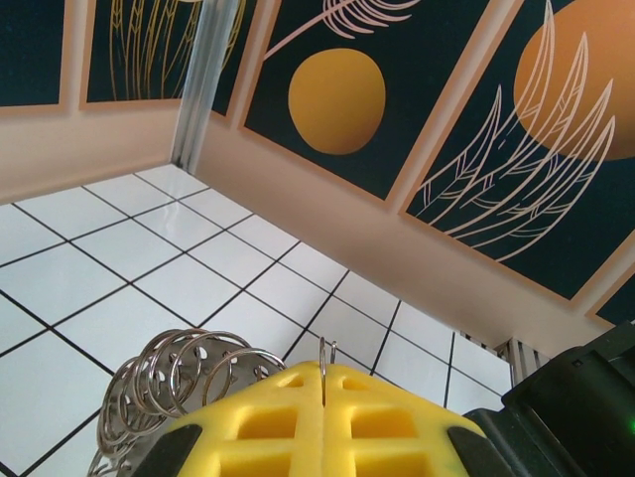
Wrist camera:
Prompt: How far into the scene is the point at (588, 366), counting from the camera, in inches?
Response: approximately 7.7 in

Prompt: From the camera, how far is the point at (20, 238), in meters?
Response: approximately 0.455 m

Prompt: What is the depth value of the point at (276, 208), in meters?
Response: approximately 0.792 m

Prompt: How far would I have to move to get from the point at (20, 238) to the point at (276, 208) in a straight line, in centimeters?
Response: approximately 43.5 cm

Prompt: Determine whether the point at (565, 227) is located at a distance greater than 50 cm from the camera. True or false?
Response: true

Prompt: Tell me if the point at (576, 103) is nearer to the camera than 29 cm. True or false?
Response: false

